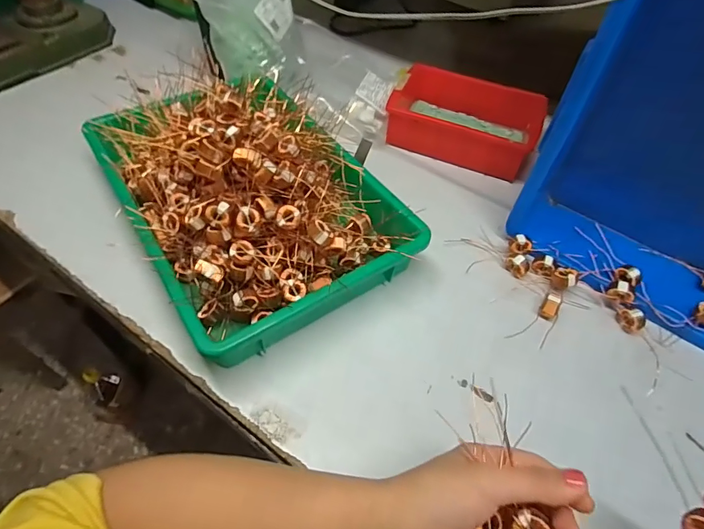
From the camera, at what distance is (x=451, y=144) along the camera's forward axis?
22.27 inches

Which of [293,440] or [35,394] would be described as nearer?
[293,440]

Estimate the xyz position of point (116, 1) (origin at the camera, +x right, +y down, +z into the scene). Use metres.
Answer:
(-0.490, -0.546, 0.877)

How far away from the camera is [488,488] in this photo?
245 millimetres

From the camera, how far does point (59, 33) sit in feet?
2.267

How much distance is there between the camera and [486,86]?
24.66 inches

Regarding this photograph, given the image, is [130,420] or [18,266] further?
[130,420]

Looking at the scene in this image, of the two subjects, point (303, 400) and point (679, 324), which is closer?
point (303, 400)

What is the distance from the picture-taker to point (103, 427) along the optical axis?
1031 millimetres

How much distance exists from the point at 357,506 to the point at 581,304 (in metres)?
0.332

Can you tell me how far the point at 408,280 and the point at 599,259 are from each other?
20.9 centimetres

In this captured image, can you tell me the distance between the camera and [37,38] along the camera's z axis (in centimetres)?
66.3

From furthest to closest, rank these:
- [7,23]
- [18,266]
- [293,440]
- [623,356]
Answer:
[18,266]
[7,23]
[623,356]
[293,440]

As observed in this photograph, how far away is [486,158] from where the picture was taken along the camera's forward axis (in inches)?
21.82

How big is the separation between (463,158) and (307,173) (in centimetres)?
23.3

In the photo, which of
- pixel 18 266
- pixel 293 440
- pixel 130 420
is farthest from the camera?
pixel 130 420

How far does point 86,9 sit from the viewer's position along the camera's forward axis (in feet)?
2.439

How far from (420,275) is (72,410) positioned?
1028 millimetres

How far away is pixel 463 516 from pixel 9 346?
1.323 metres

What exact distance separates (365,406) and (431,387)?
0.211 ft

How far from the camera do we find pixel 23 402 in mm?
1057

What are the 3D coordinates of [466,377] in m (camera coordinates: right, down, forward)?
(0.108, 0.106, 0.397)

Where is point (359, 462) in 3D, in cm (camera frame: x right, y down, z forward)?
(0.6, 16.5, 35.2)
